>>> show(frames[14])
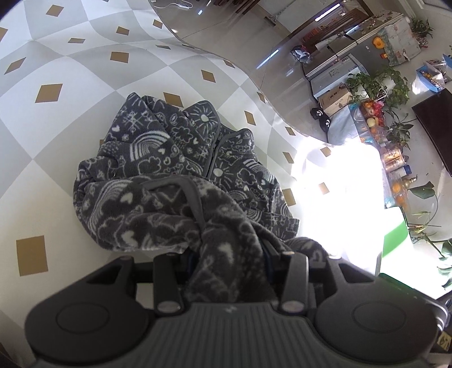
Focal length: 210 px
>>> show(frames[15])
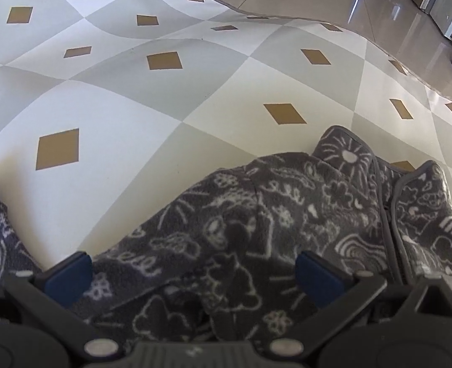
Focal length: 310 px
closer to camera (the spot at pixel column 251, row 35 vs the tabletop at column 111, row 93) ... the tabletop at column 111, row 93
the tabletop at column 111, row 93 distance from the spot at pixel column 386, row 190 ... 30 centimetres
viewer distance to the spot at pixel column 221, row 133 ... 32 centimetres
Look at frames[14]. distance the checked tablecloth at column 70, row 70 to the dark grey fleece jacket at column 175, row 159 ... 27 centimetres
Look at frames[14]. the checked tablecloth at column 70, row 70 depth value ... 25 centimetres
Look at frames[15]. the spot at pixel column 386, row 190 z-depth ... 27 centimetres
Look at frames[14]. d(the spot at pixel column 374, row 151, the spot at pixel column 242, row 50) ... 149 centimetres
